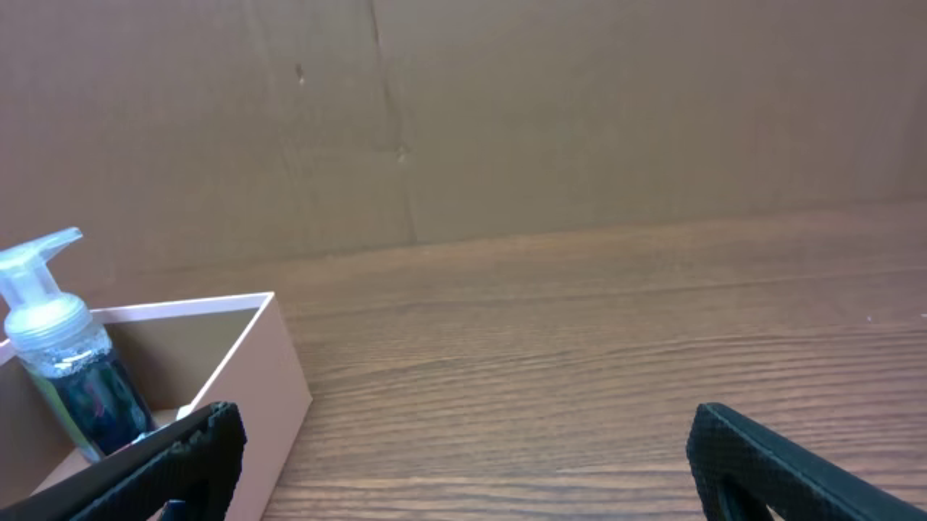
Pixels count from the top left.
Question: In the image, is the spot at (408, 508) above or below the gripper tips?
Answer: Below

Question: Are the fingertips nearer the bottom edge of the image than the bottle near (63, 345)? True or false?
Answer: True

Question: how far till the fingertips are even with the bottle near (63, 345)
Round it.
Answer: 7 inches

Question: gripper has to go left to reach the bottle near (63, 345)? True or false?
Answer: True

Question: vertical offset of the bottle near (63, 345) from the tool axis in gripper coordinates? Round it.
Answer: 4 inches down

